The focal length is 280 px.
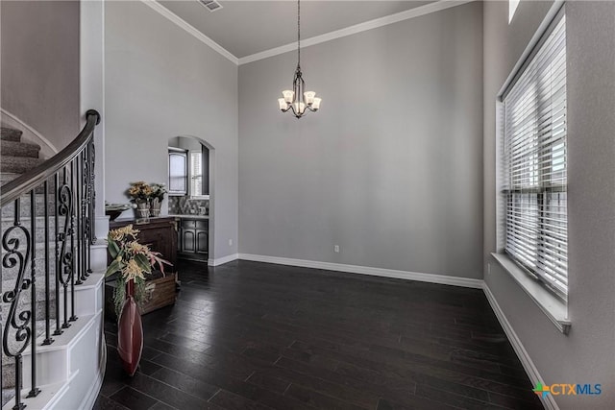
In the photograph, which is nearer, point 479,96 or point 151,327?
point 151,327

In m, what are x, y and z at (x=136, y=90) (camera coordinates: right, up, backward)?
(-2.44, 1.64, -4.02)

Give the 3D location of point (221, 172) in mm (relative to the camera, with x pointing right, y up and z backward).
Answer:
(-1690, 642, -5512)

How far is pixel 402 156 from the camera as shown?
4.52 m

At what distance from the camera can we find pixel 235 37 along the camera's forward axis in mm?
5109

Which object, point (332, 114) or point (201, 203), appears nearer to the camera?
point (332, 114)

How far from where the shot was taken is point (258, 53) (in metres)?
5.62

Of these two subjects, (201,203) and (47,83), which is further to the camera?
(201,203)

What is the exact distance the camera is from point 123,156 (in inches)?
152

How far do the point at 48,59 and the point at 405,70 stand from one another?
14.8 ft

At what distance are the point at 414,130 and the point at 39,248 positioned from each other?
4579mm

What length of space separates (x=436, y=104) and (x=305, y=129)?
7.37 ft

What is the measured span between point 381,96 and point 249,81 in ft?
9.23

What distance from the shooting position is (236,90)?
5.93 meters

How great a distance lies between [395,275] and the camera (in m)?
4.57

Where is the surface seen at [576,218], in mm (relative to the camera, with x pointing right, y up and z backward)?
(1466, -73, -1531)

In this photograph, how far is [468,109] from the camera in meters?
4.09

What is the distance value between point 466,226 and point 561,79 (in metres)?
2.67

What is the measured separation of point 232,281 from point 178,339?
1.75 meters

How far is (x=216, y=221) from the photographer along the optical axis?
17.7 feet

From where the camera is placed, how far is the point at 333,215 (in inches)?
199

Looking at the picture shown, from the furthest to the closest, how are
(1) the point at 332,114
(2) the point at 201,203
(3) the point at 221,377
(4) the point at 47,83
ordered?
(2) the point at 201,203 → (1) the point at 332,114 → (4) the point at 47,83 → (3) the point at 221,377

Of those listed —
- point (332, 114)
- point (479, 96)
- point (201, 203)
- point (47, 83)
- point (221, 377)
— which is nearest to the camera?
point (221, 377)
